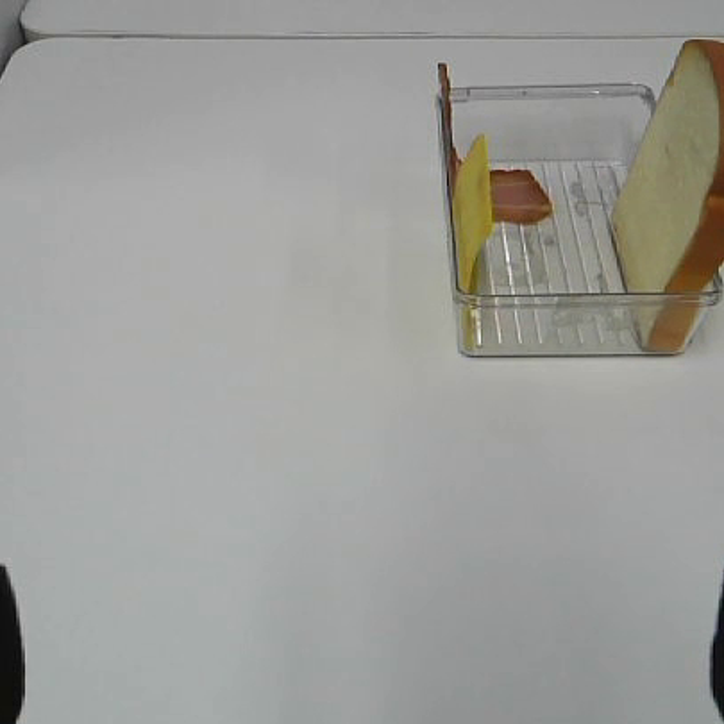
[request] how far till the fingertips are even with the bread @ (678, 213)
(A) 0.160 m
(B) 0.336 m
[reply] B
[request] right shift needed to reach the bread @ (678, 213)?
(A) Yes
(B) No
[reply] A
